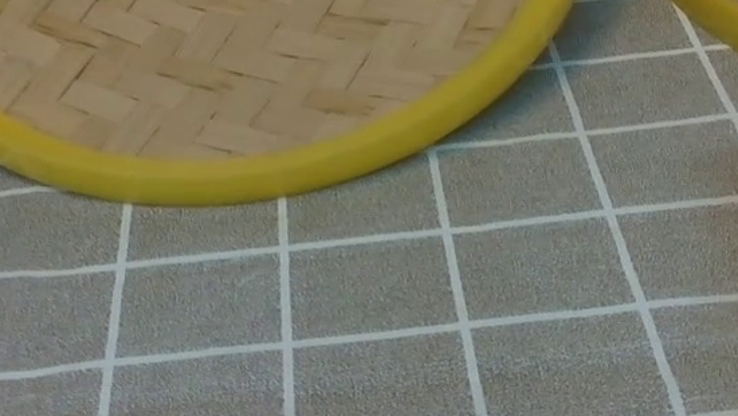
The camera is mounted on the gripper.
Estimate how far point (142, 124) lies from point (608, 57) in the physical scene.
6.2 inches
Estimate how far point (534, 24) lies from point (271, 101) in the physical scene.
3.5 inches
Estimate how far point (208, 262) lies from point (263, 412) in the physical scene.
2.4 inches
Tell me the distance from the viewpoint to point (142, 124).
15.3 inches
